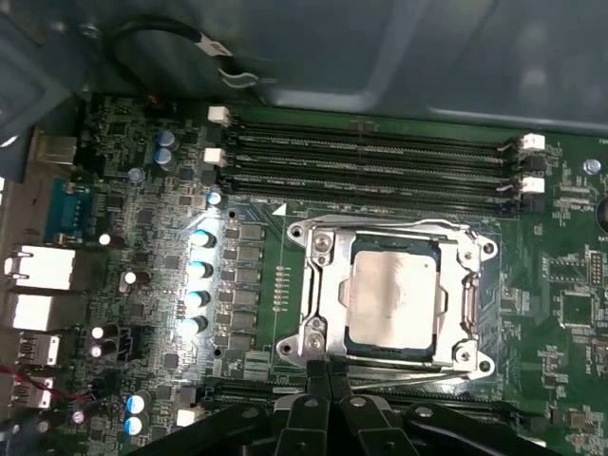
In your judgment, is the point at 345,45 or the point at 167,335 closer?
the point at 345,45

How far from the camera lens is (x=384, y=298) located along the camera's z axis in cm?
17.3

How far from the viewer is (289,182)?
0.609 feet

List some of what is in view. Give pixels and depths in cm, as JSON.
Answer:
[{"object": "cpu cover", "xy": [323, 275], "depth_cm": 17.6}, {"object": "pale silvery cpu", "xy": [393, 294], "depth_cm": 17.3}, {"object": "thin lever rod", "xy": [403, 382], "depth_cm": 17.4}]

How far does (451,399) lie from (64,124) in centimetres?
22.2

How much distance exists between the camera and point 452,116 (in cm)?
18.7

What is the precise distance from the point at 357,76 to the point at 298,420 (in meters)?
0.138

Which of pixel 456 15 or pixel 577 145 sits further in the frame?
pixel 577 145

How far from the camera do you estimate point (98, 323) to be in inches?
6.97

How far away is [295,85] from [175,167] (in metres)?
0.071

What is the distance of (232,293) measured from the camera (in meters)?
0.179

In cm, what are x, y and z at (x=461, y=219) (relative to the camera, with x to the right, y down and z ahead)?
(7.8, -0.6, 18.5)

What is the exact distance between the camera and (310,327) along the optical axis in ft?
0.574

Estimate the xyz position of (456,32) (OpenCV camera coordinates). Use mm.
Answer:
(53, -69, 128)

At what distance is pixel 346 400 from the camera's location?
115 mm

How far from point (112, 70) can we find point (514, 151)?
18.3 centimetres

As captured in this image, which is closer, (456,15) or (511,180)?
(456,15)

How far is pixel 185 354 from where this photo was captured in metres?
0.176
